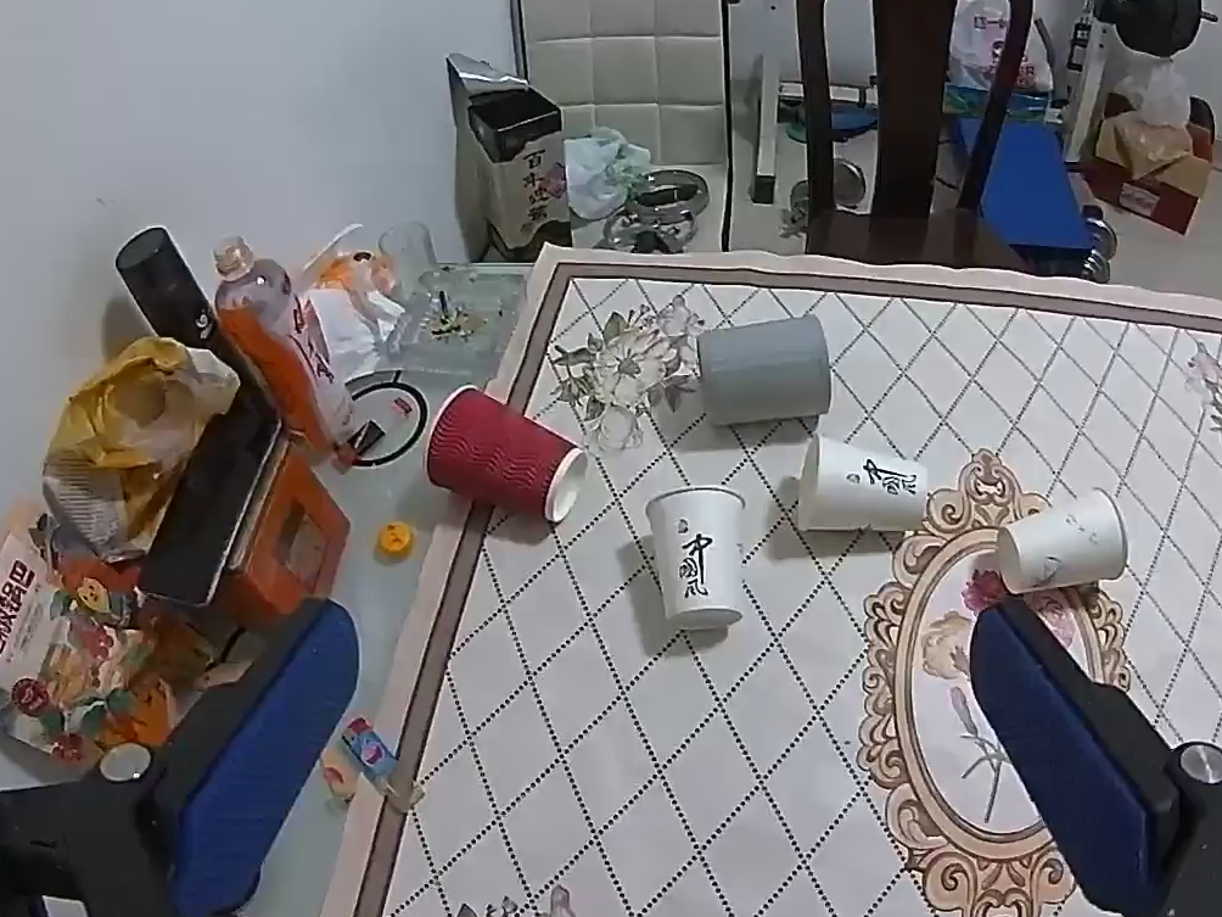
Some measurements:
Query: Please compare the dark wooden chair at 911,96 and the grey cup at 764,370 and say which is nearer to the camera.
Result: The grey cup
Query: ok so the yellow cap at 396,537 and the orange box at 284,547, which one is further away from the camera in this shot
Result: The yellow cap
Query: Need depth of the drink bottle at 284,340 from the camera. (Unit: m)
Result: 0.571 meters
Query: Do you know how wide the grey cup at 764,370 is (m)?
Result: 0.108 meters
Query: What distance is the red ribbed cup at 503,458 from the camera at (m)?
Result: 0.572 meters
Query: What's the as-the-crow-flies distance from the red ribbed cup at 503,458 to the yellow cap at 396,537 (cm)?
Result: 12.9 centimeters
